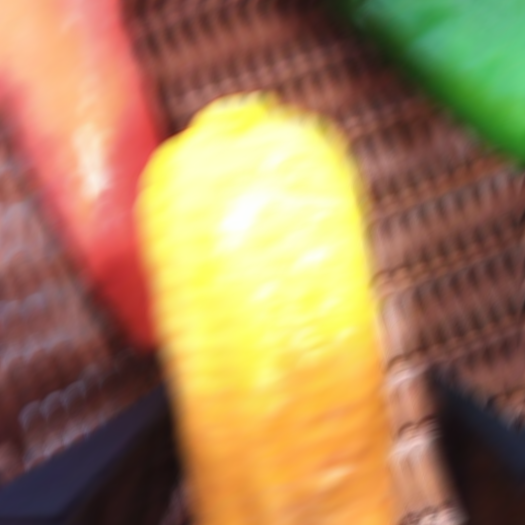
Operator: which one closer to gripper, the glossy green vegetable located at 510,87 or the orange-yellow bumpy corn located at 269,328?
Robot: The orange-yellow bumpy corn
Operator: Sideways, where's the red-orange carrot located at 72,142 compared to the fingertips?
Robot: 2.1 inches left
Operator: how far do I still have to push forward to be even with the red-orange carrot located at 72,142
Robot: Roughly 0.3 inches
